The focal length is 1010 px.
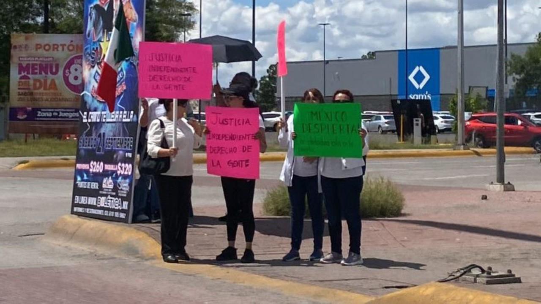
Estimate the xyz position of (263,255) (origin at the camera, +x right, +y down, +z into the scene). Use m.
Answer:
(-0.08, 1.15, 11.21)

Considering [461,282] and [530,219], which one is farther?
[530,219]

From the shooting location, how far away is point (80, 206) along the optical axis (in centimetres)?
1311

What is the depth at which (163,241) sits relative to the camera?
10594 mm

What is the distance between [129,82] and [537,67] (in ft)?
210

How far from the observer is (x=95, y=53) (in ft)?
42.9

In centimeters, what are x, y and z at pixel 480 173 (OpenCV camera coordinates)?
(528, 55, 2534)

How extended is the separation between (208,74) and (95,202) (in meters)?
2.86

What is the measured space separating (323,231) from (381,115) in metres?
57.2

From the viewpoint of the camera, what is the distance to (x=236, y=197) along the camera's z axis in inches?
416

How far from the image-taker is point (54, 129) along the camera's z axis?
3559cm

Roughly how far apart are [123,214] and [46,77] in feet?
80.7

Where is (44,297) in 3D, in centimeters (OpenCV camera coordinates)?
(-196, 127, 877)

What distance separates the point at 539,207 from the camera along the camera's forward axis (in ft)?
51.0

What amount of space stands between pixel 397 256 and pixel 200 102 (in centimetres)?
970

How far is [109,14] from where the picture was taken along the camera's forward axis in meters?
12.8

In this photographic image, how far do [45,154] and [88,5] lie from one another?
1822 centimetres

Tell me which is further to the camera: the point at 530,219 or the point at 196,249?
the point at 530,219

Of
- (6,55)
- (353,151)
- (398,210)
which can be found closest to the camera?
(353,151)

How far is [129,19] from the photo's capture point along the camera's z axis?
12.3 m

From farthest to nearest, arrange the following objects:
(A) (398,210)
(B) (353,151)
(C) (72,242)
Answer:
(A) (398,210) > (C) (72,242) > (B) (353,151)

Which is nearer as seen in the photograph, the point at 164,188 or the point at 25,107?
the point at 164,188

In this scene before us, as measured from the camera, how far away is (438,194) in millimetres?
18109
